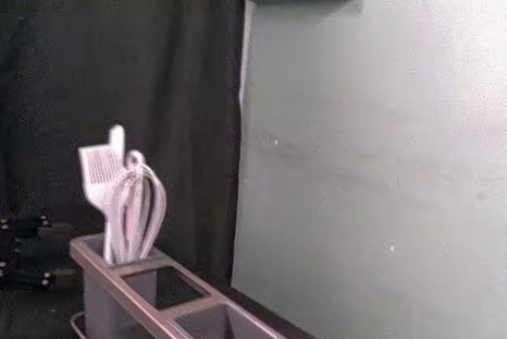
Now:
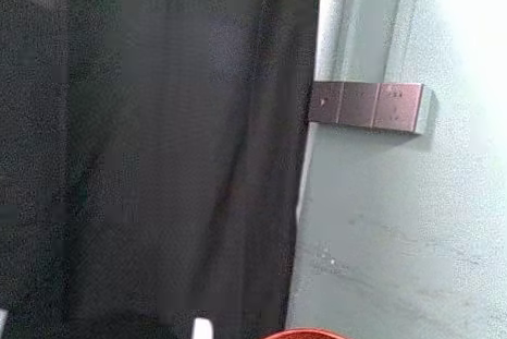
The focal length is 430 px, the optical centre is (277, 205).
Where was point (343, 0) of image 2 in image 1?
out of view
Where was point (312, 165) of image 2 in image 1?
[252, 48]
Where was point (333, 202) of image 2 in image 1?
[274, 82]
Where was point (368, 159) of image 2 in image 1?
[304, 33]
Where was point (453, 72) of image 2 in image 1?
out of view
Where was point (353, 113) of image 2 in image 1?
out of view
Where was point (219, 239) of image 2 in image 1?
[163, 128]
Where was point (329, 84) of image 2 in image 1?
out of view
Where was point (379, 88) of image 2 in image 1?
out of view
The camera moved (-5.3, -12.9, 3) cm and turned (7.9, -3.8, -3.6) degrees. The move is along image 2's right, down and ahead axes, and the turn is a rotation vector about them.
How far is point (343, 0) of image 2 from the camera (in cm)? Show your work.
Match in image 1: out of view, so can't triangulate
Depth by eye ≈ 88.6 cm
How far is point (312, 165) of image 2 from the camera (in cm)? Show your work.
Match in image 1: (252, 48)
Lens distortion: small
Corrected for the turn = (252, 48) rotated by (-7.9, 3.8, 3.6) degrees = (289, 112)
Parallax in y = 112 - 165 = -53 px
Pixels from centre = 112 - 205 = -93 px
Depth = (focal length * move down - pixels from centre * move ahead) / parallax = (430 * (-12.9) - (-93) * 3) / (-53) = (-5547 - (-279)) / (-53) = -5268 / (-53) = 99.4 cm
